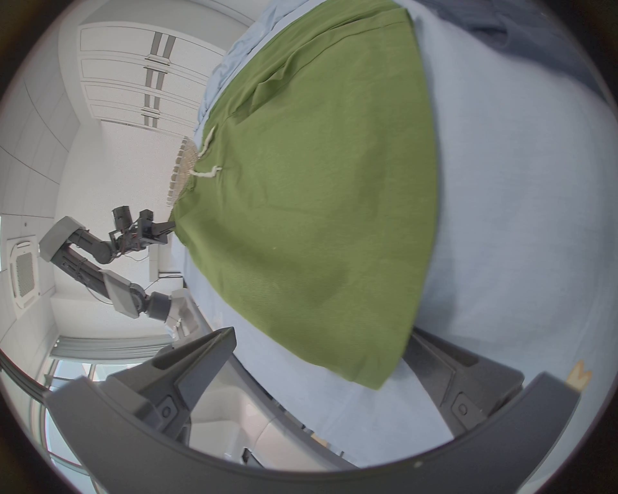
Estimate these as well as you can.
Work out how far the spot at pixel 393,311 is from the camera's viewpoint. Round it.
about 0.06 metres
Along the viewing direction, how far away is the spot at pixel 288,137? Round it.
about 0.11 metres
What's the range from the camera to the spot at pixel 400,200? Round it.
about 0.06 metres
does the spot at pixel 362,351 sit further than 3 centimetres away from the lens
yes
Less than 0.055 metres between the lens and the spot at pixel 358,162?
no
